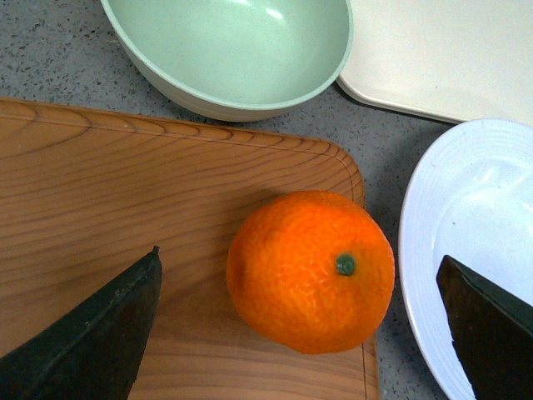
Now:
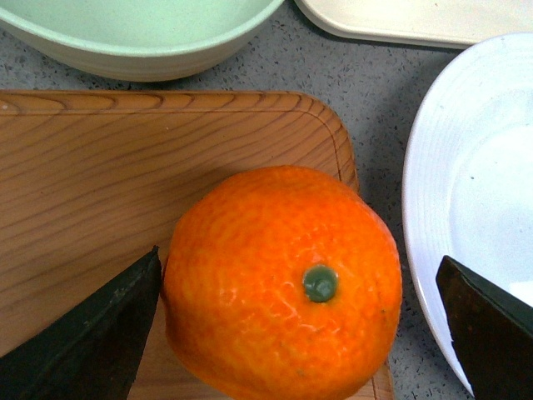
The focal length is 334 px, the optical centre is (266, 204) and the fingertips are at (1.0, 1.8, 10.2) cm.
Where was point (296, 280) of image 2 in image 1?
[332, 259]
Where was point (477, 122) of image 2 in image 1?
[460, 180]
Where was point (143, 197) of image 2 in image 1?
[211, 202]
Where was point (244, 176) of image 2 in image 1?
[300, 193]
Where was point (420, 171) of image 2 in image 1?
[413, 212]
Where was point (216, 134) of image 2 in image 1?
[267, 164]
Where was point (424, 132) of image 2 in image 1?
[419, 182]
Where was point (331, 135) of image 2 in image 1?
[349, 176]
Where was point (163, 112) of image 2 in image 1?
[232, 143]
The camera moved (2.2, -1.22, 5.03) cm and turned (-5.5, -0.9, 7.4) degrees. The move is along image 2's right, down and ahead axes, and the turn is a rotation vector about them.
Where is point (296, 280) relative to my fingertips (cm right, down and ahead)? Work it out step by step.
In image 1: (332, 259)
Lens distortion: small
Corrected for the turn = (332, 259) rotated by (5.5, 0.9, -7.4) degrees = (341, 218)
Parallax in y = 218 − 280 = -62 px
Pixels from centre = 218 − 204 = 14 px
Depth = (focal length × move down − pixels from centre × move ahead) ÷ parallax = (334 × (-1.22) − 14 × 5.03) ÷ (-62) = (-407.48 − 70.42) ÷ (-62) = -477.9 ÷ (-62) = 7.7 cm
Right of the camera = (x − centre x) × depth ÷ focal length = (296 − 266) × 7.7 ÷ 334 = 0.7 cm
Down from the camera = (y − centre y) × depth ÷ focal length = (280 − 204) × 7.7 ÷ 334 = 1.8 cm
From the fingertips = (right, down, depth) − fingertips = (0.7, 1.8, 7.7) − (1.0, 1.8, 10.2) = (-0.3, 0.0, -2.5) cm
Would closing now pinch that exact spot? maybe
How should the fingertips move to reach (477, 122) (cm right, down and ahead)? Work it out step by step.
In image 1: (460, 180)
Lens distortion: small
Corrected for the turn = (460, 180) rotated by (5.5, 0.9, -7.4) degrees = (463, 121)
Parallax in x = 463 − 477 = -14 px
Pixels from centre = 463 − 266 = 197 px
Depth = (focal length × move right − pixels from centre × move ahead) ÷ parallax = (334 × 2.2 − 197 × 5.03) ÷ (-14) = (734.8 − 990.91) ÷ (-14) = -256.11 ÷ (-14) = 18.3 cm
Right of the camera ≈ 11.7 cm
Down from the camera ≈ -4.6 cm
From the fingertips = (right, down, depth) − fingertips = (11.7, -4.6, 18.3) − (1.0, 1.8, 10.2) = (10.7, -6.4, 8.1) cm
Would closing now pinch that exact spot? no
